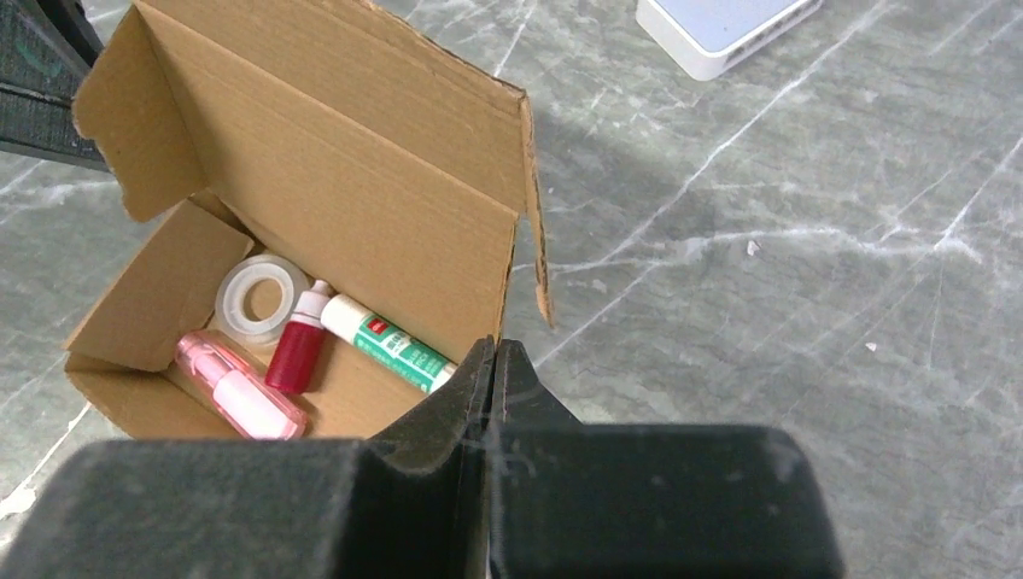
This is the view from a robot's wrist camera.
How much length does the red bottle near (296, 350) have? [meters] Just the number.
0.059
For a two-finger grasp, how wide is the red bottle near (296, 350)? [meters] Just the number.
0.020
If you stretched a string from the green-and-white glue stick near (392, 344) straight to the tape roll near (257, 296), how long would it be? [meters] Just the number.
0.091
Now determine: the case near (724, 24) or the green-and-white glue stick near (392, 344), which is farther from the camera?
case
